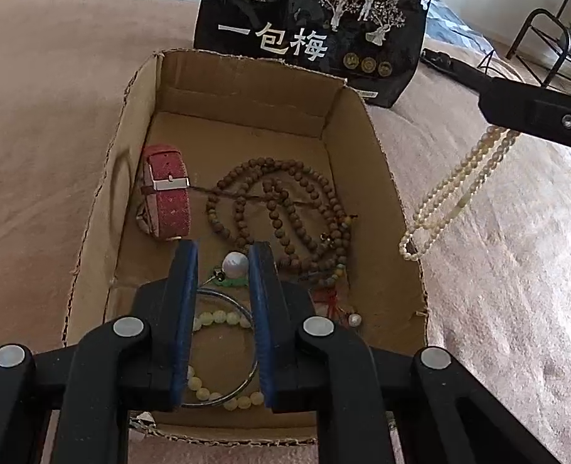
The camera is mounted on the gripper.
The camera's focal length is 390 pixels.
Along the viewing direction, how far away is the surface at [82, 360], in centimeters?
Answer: 6.7 cm
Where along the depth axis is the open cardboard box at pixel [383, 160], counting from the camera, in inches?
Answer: 10.2 in
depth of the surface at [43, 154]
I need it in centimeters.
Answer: 24.5 cm
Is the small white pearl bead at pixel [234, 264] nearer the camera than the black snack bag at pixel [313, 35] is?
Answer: Yes
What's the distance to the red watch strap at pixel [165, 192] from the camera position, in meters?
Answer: 0.201 m
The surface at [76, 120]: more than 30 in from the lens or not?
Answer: No
